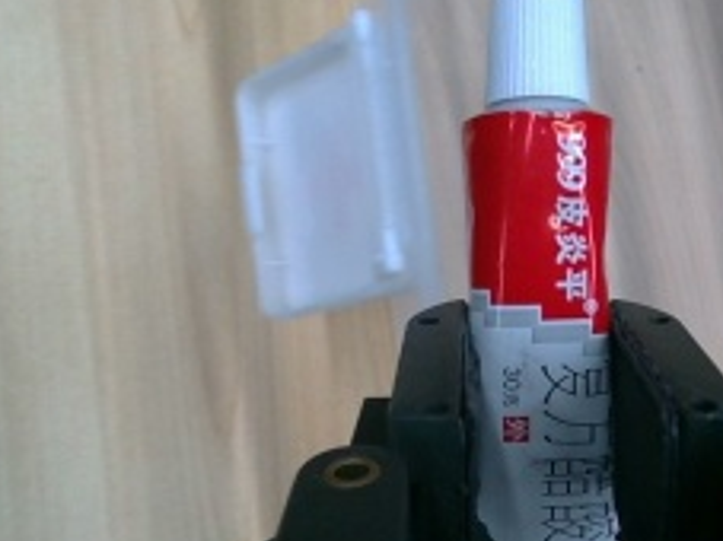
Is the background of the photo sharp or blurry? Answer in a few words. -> Somewhat blurry
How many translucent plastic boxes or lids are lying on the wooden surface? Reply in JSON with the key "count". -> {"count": 1}
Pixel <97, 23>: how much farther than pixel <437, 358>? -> Just about 173 millimeters.
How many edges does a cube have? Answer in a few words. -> Twelve edges
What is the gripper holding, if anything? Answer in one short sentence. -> It is holding a red and white tube with a white cap.
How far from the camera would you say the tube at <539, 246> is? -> 92 millimeters from the camera.
